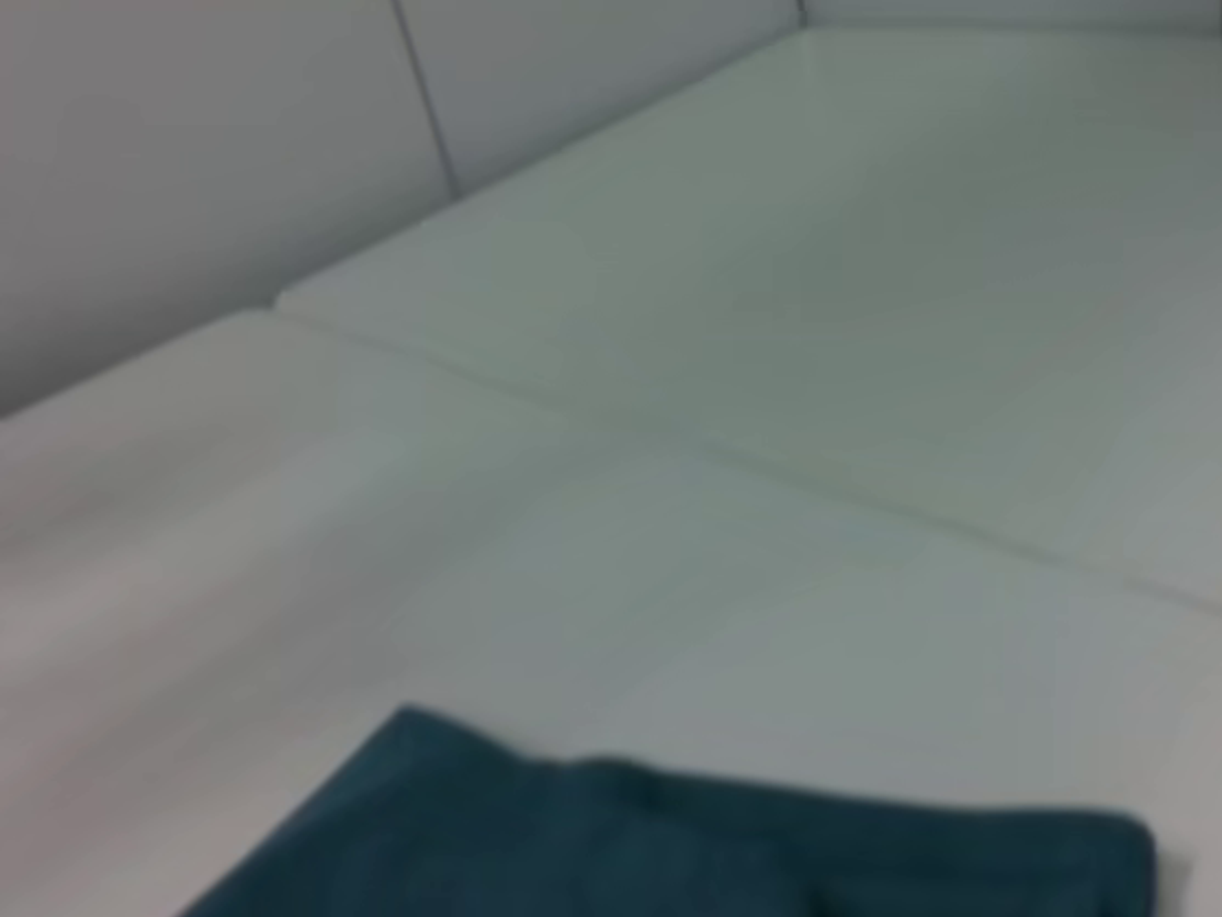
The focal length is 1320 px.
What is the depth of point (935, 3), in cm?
112.5
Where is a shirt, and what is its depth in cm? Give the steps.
Position in the image: (659, 850)
Edge pixels: (292, 816), (1126, 816)
Apparent size = 1126 - 292 = 834 px
Physical size ≈ 26.3 cm
Depth = focal length × physical size / apparent size = 1320 × 26.3 / 834 = 41.6 cm
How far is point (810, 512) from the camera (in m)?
0.544
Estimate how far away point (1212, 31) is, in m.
0.969
